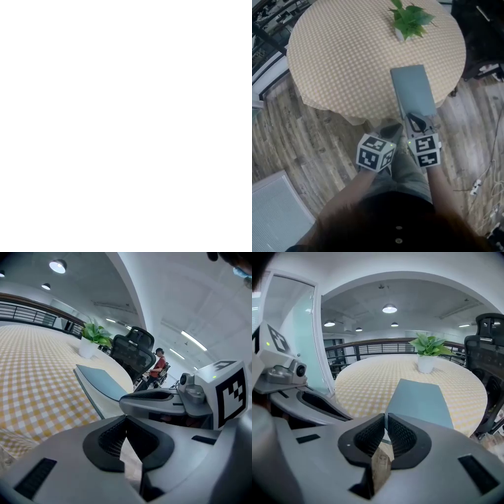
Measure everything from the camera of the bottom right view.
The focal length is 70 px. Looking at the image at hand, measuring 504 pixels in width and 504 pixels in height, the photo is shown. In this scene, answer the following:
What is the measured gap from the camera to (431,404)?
5.77 inches

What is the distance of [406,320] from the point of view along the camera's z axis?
12.940ft

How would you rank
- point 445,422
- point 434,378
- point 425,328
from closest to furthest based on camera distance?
point 445,422 < point 434,378 < point 425,328

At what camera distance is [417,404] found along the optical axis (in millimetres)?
152

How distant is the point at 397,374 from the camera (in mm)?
368

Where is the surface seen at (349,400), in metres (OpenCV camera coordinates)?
(-0.092, 0.072, 0.229)

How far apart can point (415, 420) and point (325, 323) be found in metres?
4.433

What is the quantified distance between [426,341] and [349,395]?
0.407 metres

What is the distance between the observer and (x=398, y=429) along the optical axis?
0.257 ft

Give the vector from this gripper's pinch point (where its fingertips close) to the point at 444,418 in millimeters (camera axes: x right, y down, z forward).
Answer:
(142, 42, 8)

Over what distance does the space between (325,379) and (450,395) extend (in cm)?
183.6

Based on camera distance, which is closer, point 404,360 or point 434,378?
point 434,378

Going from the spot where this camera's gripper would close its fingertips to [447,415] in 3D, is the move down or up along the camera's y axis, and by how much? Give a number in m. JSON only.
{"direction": "down", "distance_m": 0.037}

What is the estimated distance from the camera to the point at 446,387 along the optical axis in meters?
0.221

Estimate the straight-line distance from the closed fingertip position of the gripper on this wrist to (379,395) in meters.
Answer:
0.130

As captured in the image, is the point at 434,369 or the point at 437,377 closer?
the point at 437,377

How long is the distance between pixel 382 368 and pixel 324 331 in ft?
17.026

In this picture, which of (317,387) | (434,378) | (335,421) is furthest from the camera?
(317,387)

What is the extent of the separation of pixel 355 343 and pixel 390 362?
90.5 cm

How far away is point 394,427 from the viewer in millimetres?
84

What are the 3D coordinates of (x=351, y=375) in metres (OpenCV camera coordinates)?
(-0.154, -0.015, 0.417)

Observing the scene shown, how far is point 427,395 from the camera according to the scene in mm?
173

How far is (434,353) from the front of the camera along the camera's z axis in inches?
10.69

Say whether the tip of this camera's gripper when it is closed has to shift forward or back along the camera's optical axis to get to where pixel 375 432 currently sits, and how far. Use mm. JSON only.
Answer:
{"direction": "back", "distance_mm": 25}

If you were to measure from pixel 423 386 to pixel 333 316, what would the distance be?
495.7 centimetres

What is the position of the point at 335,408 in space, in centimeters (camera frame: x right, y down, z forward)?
(-6.3, 4.3, 9.7)
